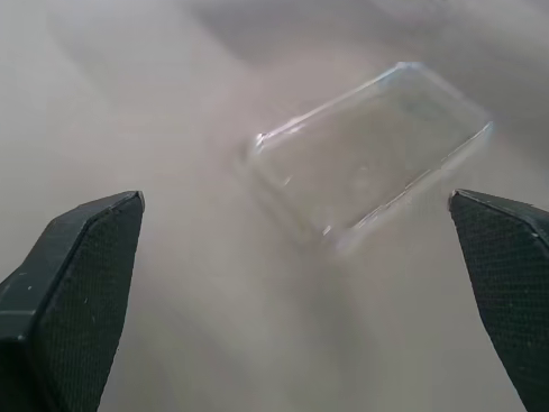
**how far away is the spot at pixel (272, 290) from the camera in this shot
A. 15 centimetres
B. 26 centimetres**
A. 15 centimetres

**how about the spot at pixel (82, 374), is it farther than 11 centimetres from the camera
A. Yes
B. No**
B. No

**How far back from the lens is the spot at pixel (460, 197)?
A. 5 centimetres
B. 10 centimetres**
B. 10 centimetres

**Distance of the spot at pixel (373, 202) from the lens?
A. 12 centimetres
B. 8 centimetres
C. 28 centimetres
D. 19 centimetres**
D. 19 centimetres

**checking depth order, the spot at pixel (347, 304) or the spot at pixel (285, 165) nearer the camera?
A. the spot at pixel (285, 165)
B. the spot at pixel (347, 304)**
B. the spot at pixel (347, 304)

